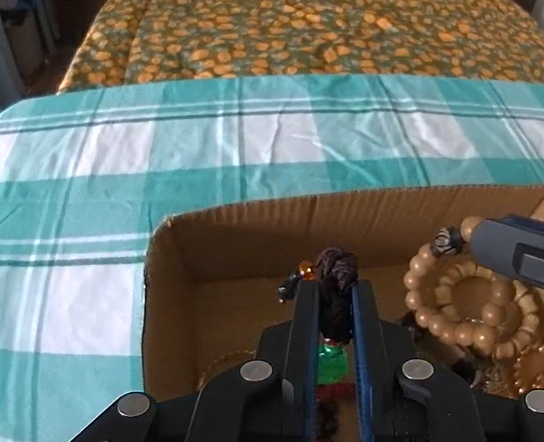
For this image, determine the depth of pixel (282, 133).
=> 400 millimetres
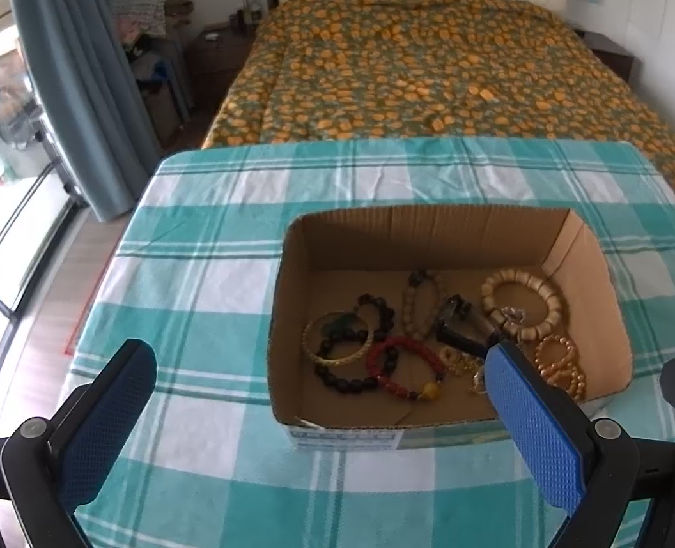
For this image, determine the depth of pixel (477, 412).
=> 326 millimetres
